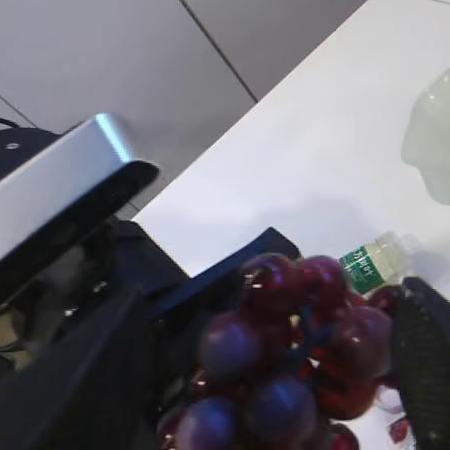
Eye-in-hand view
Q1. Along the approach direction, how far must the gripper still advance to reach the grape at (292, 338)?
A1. 13 mm

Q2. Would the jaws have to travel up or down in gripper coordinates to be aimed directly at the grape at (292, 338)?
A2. down

